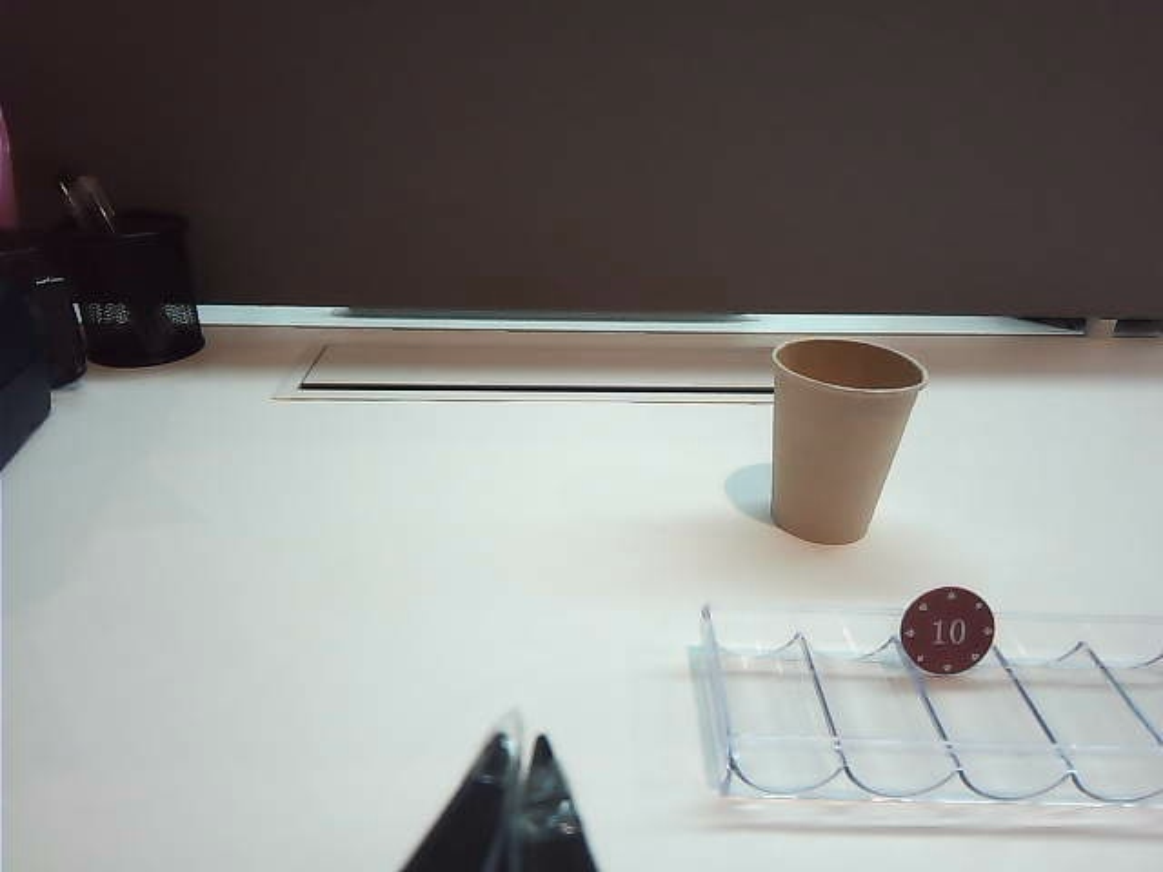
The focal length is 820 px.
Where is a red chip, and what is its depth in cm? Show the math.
Pixel: (947, 625)
Edges: (900, 631), (993, 631)
Size in pixels = 993 - 900 = 93 px
Real size: about 3.9 cm
Distance from the camera = focal length * real size / size in pixels = 820 * 3.9 / 93 = 34.4 cm
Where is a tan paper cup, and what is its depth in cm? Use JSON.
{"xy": [845, 391], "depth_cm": 39.3}
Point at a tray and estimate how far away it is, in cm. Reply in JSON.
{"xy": [818, 707], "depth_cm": 32.4}
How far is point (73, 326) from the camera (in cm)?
57.4
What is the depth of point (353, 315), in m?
0.726
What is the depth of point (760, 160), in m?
0.660
